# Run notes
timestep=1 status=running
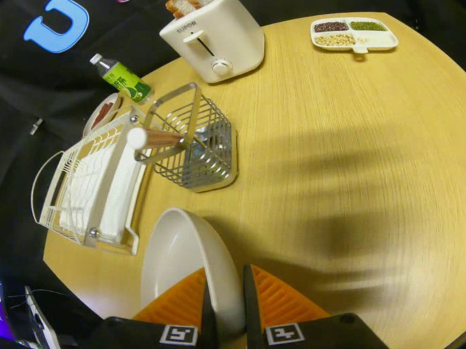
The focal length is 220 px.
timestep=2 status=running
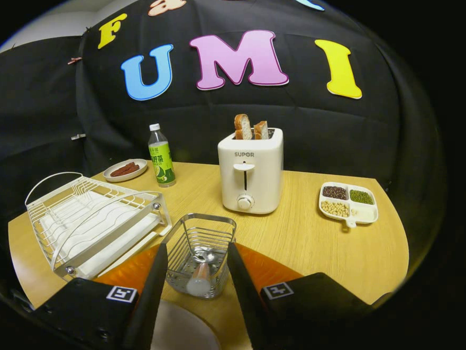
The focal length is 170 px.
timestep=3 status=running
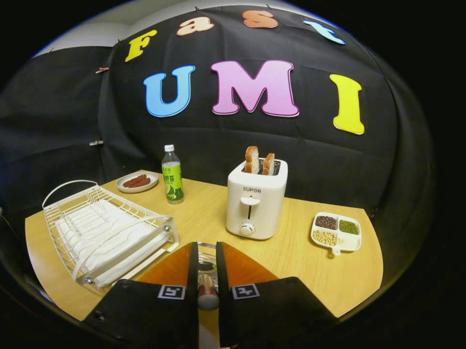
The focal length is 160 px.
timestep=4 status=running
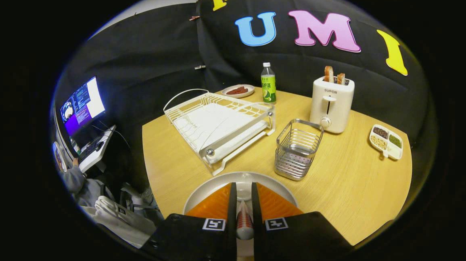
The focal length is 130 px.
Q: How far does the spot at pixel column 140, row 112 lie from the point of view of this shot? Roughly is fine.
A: 924 mm.
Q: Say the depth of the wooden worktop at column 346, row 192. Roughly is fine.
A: 161 mm.
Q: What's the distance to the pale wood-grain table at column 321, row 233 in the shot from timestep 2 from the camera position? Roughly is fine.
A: 288 mm.
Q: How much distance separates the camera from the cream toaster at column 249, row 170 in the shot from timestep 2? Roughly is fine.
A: 306 mm.
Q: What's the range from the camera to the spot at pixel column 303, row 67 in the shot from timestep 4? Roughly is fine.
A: 558 mm.
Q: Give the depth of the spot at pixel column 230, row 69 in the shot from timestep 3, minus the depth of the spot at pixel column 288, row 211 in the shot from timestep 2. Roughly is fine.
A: 158 mm.
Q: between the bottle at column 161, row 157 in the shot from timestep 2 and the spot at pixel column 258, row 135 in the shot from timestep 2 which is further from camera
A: The bottle at column 161, row 157 in the shot from timestep 2.
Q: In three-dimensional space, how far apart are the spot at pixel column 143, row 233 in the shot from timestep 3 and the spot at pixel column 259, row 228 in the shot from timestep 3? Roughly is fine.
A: 275 mm.
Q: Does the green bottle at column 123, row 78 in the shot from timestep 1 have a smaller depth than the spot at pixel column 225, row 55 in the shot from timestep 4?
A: Yes.
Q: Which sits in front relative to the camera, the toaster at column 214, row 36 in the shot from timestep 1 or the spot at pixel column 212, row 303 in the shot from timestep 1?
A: The spot at pixel column 212, row 303 in the shot from timestep 1.
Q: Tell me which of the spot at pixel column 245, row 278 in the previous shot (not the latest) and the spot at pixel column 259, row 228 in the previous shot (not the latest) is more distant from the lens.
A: The spot at pixel column 259, row 228 in the previous shot (not the latest).
